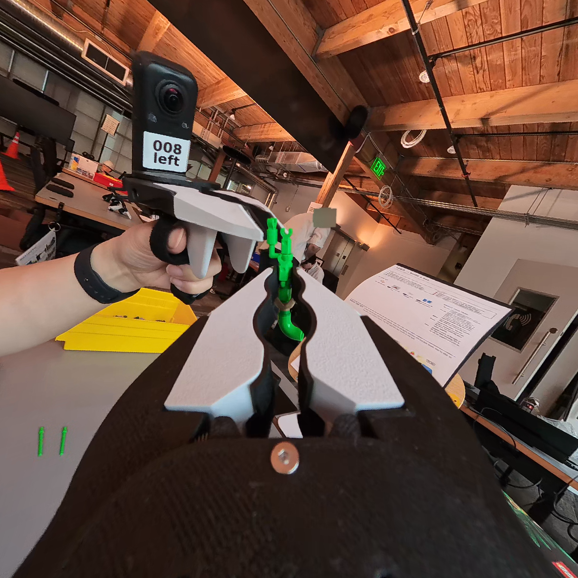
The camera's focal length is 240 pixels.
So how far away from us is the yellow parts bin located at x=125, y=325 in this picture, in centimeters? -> Approximately 57.4 centimeters.
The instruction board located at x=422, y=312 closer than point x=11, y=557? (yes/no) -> no
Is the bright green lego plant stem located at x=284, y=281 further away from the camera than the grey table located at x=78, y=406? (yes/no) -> no
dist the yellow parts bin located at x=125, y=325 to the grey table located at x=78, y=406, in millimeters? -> Roughly 189 millimeters in a straight line.
